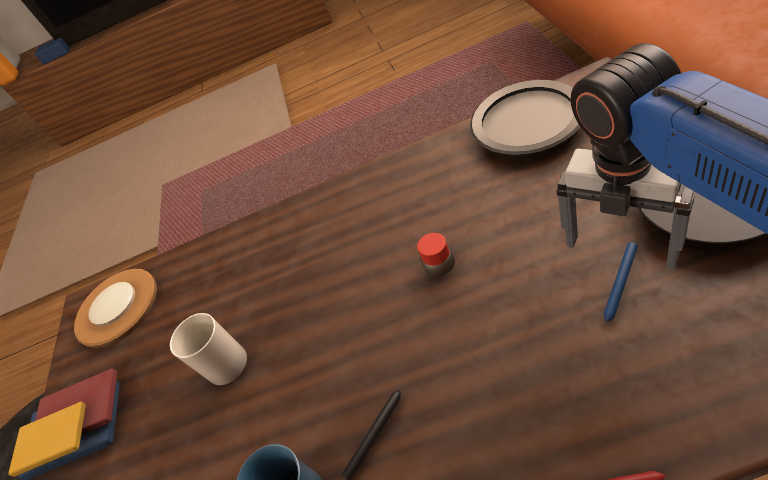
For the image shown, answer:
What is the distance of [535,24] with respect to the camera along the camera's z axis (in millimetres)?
2805

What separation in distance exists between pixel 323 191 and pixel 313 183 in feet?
4.336

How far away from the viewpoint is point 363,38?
3.316 meters

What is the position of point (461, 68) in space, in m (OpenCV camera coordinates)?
(0.403, -0.892, 2.733)

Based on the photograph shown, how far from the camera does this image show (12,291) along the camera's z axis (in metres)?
2.750

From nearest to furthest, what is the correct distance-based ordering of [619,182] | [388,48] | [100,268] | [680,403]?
1. [619,182]
2. [680,403]
3. [100,268]
4. [388,48]

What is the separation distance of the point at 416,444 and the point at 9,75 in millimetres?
3687

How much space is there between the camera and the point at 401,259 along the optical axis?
3.294 ft

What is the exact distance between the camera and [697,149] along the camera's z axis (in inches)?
18.91

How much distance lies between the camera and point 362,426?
2.675 feet

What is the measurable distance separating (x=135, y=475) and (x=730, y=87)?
3.282 feet

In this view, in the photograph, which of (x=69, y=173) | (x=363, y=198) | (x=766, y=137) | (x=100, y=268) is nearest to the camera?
(x=766, y=137)

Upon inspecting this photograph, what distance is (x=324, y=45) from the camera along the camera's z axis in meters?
3.424

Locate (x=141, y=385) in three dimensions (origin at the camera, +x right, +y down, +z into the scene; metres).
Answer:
(-0.466, 0.280, 1.011)

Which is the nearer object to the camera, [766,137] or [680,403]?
[766,137]

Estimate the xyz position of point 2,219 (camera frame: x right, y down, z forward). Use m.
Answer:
(-2.407, -0.129, 3.315)

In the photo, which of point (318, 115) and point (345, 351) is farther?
point (318, 115)

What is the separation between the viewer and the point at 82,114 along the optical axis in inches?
141.29

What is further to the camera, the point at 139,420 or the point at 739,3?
the point at 739,3

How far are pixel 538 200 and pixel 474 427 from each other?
444 millimetres

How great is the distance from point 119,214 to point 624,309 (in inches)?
109.66

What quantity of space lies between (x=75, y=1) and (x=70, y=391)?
3.066 m

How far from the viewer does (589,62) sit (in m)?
2.464
